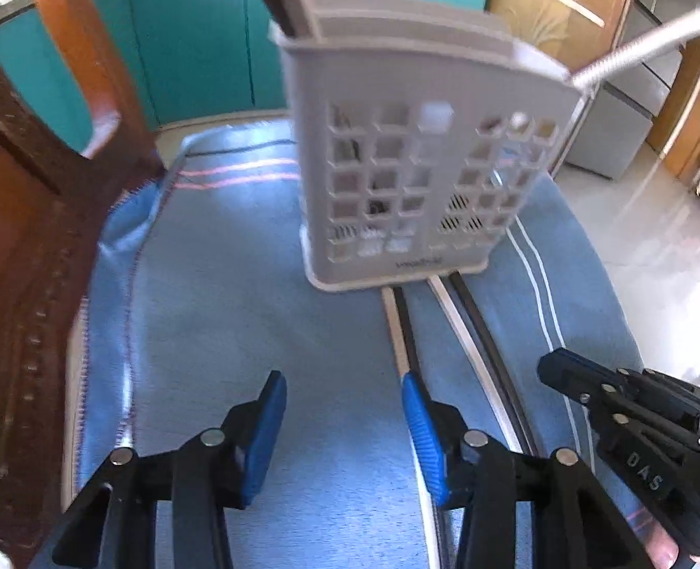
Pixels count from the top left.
Is the spot at [305, 393] more distant from the camera than 31 centimeters?
(a) Yes (b) No
Answer: b
What is the depth separation between the spot at [459, 191] and the spot at [407, 320], the farther of the two?
(a) 3 centimeters (b) 4 centimeters
Answer: b
Please tell me whether the spot at [374, 150] or the spot at [439, 216] is farther from the camera.
(a) the spot at [439, 216] (b) the spot at [374, 150]
Answer: a
what depth is the spot at [243, 105] at
(a) 64 centimeters (b) 106 centimeters (c) 176 centimeters (d) 39 centimeters
Answer: b
At what distance from the camera does the spot at [393, 113] appear?
(a) 10 centimeters (b) 7 centimeters
Answer: a
Any idea how far the spot at [305, 393] is from the spot at [439, 216]?
(a) 7 centimeters (b) 21 centimeters (c) 4 centimeters (d) 12 centimeters
Answer: d
